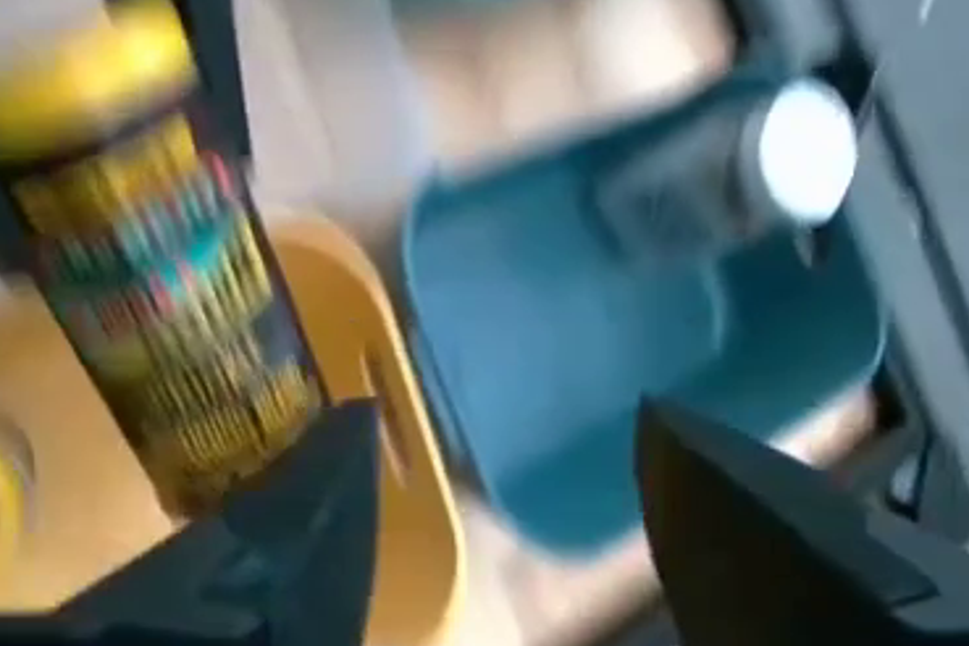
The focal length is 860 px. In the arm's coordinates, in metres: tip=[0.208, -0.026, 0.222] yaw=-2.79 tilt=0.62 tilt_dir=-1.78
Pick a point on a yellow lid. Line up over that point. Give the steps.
Yellow lid: at (32, 103)
Where the gripper would land: (234, 425)
Error right in the image ≈ -0.063 m
Error up in the image ≈ 0.056 m
Image right, in the arm's axes = (cos(yaw), sin(yaw)) = (cos(-2.79), sin(-2.79)) = (-0.939, -0.344)
Image up, in the arm's axes = (-sin(yaw), cos(yaw)) = (0.344, -0.939)
Move = error right * image right + error up * image up = -0.063 * (-0.939, -0.344) + 0.056 * (0.344, -0.939) = (0.078, -0.031) m
Goal = tip + move = (0.208, -0.026) + (0.078, -0.031) = (0.286, -0.057) m
Length of the move = sqrt(0.078^2 + (-0.031)^2) = 0.084 m
Lined up already (within 0.02 m)? 0.084 >= 0.02, so no
